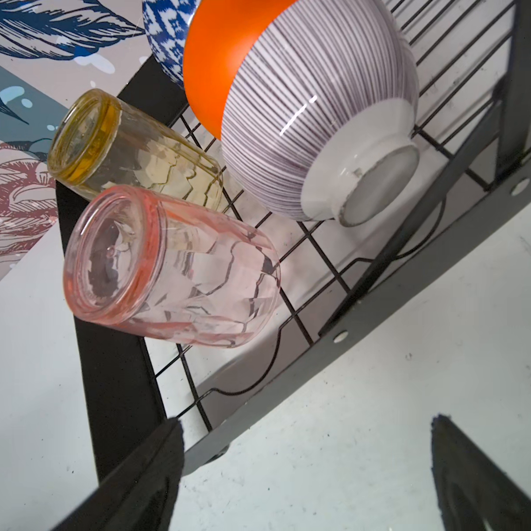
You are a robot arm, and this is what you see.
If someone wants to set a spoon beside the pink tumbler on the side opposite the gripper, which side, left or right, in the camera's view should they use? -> left
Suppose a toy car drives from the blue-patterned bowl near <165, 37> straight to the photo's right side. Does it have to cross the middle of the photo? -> yes
